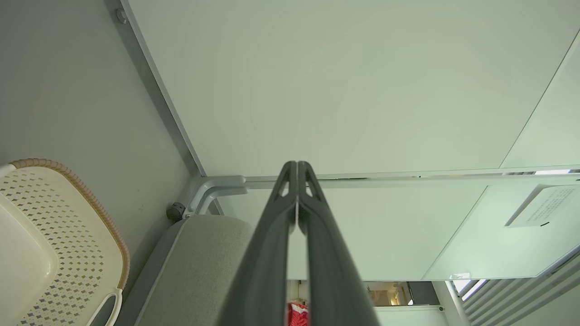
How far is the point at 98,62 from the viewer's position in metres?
0.520

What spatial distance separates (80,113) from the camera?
1.568ft

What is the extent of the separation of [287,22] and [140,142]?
539 mm

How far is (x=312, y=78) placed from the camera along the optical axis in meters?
0.625

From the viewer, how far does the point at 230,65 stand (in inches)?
24.04

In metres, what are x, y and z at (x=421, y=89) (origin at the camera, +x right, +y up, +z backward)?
(0.372, 0.191, -0.625)

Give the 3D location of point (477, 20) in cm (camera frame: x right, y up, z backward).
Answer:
(44.2, 32.5, -50.0)

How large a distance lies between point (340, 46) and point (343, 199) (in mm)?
615

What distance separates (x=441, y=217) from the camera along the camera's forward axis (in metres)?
1.008

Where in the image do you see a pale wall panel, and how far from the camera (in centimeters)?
[340, 90], 64.2 centimeters

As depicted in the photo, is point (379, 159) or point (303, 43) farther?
point (379, 159)

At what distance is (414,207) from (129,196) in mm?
1061

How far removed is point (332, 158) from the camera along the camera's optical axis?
812 mm

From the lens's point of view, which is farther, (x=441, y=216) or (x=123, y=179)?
(x=441, y=216)

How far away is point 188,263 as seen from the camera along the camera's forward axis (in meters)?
0.572

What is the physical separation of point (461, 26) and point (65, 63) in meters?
0.895

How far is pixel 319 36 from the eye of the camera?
0.554m
